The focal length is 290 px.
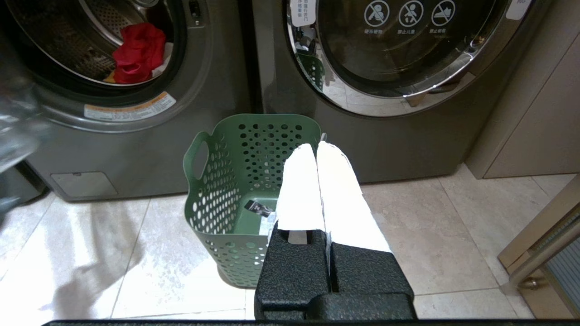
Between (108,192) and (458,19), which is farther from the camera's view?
(108,192)

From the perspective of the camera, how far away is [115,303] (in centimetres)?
73.0

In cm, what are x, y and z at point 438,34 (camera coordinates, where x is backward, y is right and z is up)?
(-64.3, 32.6, 29.0)

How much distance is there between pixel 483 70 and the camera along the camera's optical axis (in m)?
0.693

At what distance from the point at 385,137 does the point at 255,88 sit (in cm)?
39.0

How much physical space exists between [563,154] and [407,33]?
2.302ft

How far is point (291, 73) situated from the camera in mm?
697

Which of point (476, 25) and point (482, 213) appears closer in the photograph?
point (476, 25)

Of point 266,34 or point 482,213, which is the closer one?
point 266,34

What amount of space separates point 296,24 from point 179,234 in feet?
2.178

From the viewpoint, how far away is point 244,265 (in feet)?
2.042

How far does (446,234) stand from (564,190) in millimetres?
323

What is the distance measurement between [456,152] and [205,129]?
76.3 cm

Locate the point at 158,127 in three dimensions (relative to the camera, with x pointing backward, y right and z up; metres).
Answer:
(-0.774, -0.353, 0.100)

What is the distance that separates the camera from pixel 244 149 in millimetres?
843

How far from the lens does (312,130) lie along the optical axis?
0.760m

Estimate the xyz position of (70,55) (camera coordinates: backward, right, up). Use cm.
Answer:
(-75.9, -57.8, 28.7)

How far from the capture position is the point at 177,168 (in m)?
0.887

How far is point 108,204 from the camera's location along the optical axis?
952 millimetres

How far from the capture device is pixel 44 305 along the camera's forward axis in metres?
0.729

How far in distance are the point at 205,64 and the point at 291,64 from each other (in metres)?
0.199
